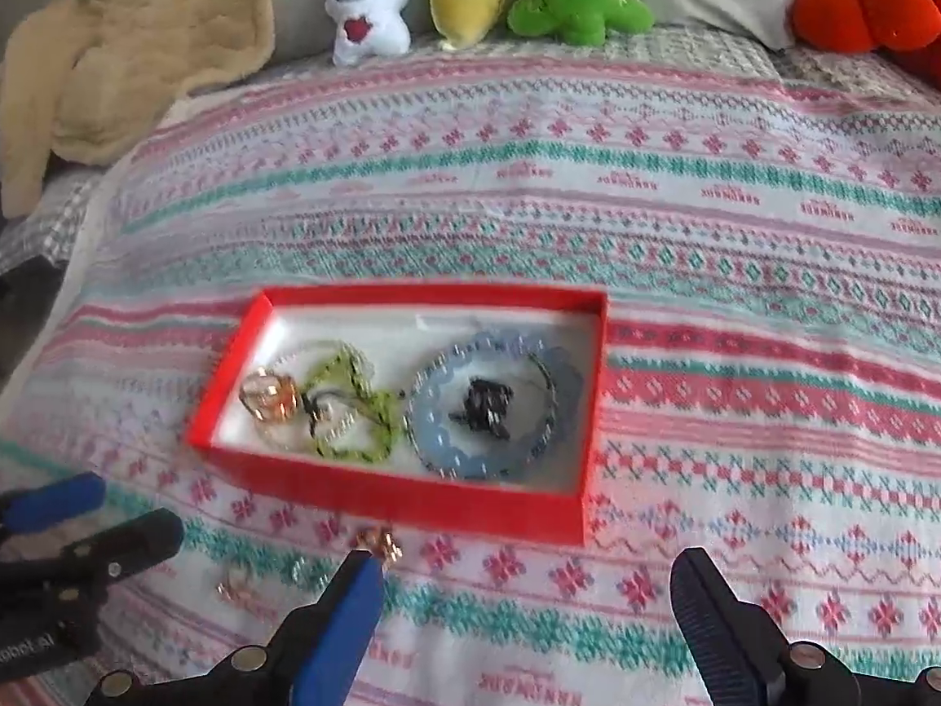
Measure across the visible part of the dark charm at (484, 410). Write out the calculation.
Real span ≈ 2.0 cm
Endpoints: (478, 431), (494, 381)
Span in pixels = √((494 - 478)² + (431 - 381)²) = 52 px
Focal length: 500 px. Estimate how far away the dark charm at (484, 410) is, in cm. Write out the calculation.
Depth = focal length × real span / span in pixels = 500 × 2.0 / 52 = 19.2 cm
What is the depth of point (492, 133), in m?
0.34
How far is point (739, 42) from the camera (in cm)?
48.5
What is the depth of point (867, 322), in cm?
23.8
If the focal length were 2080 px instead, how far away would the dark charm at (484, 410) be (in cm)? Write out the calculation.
Depth = focal length × real span / span in pixels = 2080 × 2.0 / 52 = 80.0 cm
